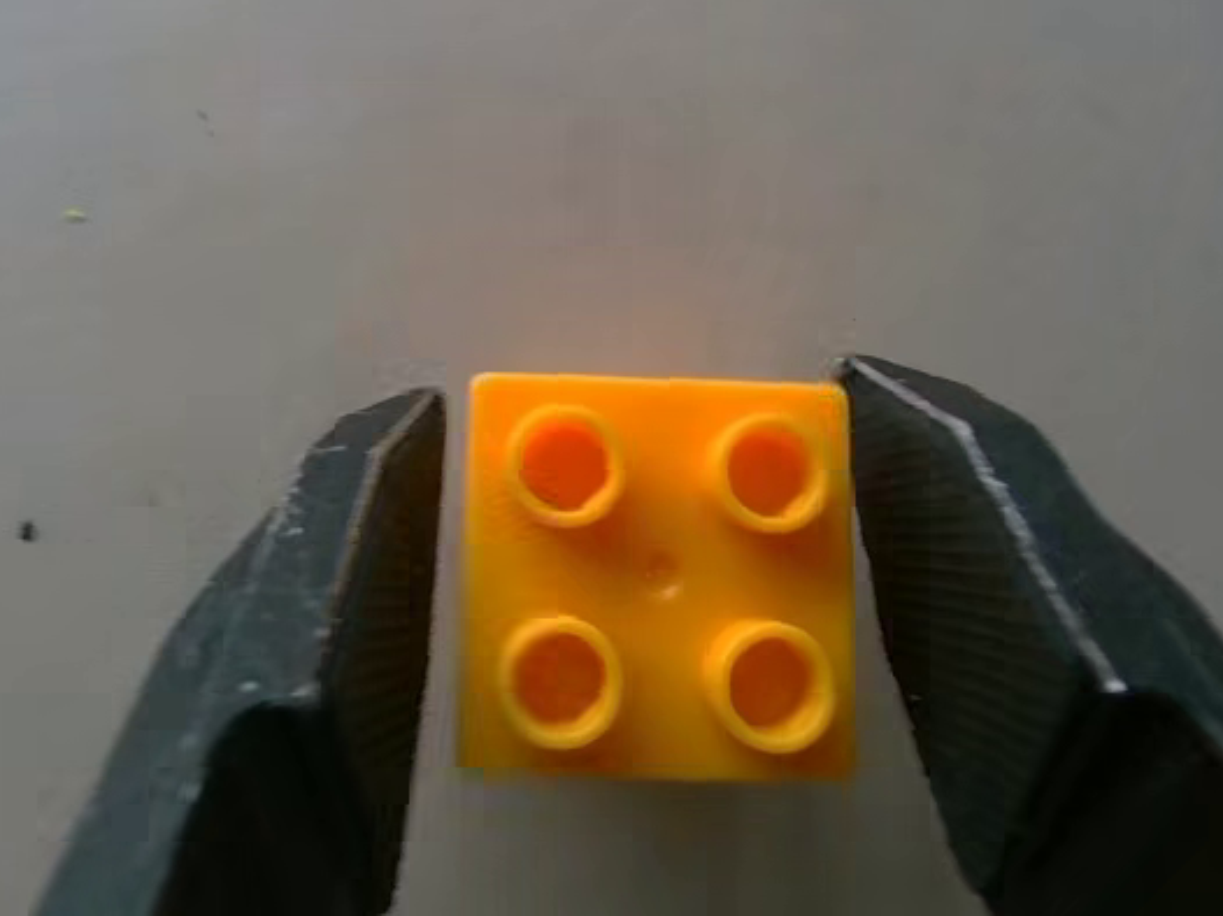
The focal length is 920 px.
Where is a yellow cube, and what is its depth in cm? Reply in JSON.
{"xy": [656, 575], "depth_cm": 8.5}
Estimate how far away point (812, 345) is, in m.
0.114
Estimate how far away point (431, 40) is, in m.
0.125
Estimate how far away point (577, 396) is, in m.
0.088
